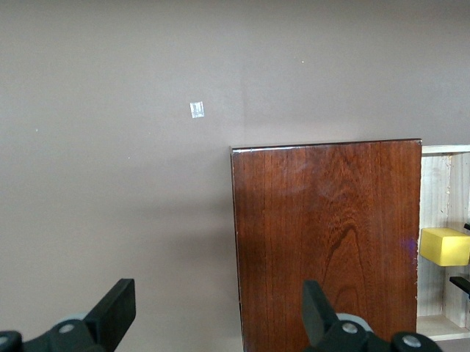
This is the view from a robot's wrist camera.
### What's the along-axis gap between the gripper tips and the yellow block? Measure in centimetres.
about 27.8 cm

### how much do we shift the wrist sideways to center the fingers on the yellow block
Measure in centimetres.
right by 33.8 cm

